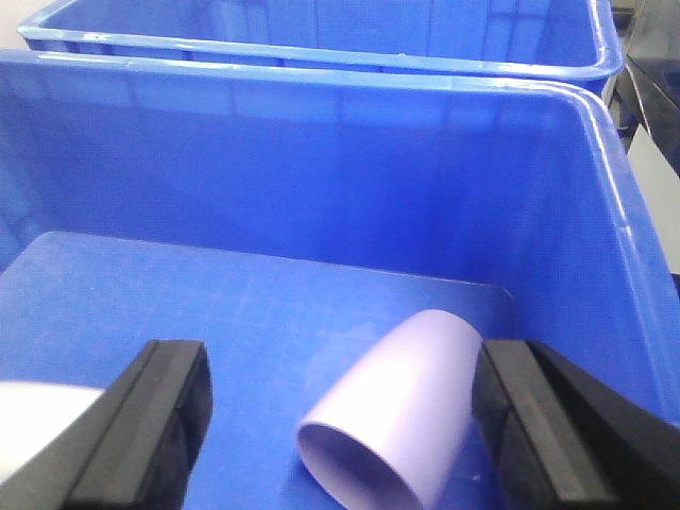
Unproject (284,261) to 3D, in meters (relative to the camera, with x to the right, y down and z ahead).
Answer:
(-0.042, 0.020, 0.410)

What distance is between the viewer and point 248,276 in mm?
401

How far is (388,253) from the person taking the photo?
386mm

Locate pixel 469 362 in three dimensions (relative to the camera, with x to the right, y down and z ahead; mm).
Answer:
(72, 70, 291)

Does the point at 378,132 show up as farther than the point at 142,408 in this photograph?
Yes

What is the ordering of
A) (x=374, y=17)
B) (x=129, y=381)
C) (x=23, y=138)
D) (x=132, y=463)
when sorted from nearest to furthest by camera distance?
1. (x=132, y=463)
2. (x=129, y=381)
3. (x=23, y=138)
4. (x=374, y=17)

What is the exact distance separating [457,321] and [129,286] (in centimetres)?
24.7

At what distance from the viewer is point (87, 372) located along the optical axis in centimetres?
35.0

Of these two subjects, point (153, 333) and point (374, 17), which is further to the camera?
point (374, 17)

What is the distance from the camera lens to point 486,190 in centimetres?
33.2

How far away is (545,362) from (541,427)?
1.7cm

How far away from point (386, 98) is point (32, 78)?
23.2 cm

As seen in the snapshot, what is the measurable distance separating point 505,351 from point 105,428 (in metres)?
0.075

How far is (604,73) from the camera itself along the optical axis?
11.90 inches

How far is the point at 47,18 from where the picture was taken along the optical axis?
40.2 cm

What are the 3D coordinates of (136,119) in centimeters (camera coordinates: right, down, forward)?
(-13.4, -7.7, 35.1)

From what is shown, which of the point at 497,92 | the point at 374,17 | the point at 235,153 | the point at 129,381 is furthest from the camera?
the point at 374,17

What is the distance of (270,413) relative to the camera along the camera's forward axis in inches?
12.71

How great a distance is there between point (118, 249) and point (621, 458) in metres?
0.414

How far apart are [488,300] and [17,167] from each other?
362 mm

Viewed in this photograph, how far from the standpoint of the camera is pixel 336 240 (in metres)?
0.388

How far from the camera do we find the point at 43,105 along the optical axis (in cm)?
35.9

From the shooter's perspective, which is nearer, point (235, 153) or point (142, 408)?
point (142, 408)
